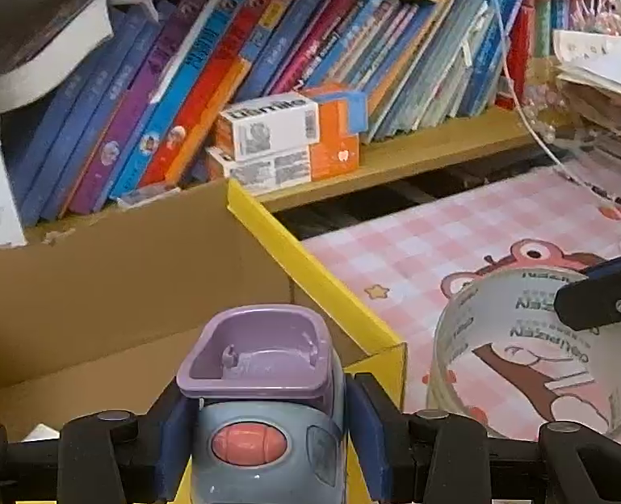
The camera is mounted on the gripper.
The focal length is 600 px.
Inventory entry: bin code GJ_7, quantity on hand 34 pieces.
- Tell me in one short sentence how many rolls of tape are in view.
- There is one roll of tape in view.
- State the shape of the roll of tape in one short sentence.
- The roll of tape is ring-shaped, with a hollow middle.
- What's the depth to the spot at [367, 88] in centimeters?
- I'd say 64.6 centimetres.
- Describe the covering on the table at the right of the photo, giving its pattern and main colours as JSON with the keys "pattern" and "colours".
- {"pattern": "checked, with cartoon pictures", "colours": ["pink", "white"]}
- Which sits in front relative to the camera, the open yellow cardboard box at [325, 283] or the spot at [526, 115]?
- The open yellow cardboard box at [325, 283] is closest.
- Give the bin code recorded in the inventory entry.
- Bin code GJ_7
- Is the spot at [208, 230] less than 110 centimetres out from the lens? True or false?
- true
